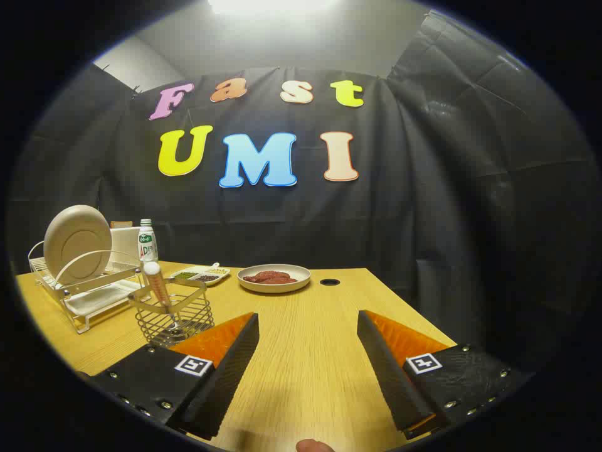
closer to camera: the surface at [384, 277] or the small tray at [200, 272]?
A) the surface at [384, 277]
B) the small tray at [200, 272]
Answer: B
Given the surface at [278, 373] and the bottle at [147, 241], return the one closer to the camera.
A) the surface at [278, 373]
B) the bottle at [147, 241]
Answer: A
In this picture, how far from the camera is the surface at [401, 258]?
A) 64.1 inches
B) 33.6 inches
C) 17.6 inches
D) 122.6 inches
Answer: B
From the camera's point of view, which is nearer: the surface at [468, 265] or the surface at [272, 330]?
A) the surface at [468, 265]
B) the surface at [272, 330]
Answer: B
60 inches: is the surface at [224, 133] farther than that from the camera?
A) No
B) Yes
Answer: A
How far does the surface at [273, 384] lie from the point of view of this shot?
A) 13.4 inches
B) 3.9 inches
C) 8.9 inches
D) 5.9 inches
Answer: D
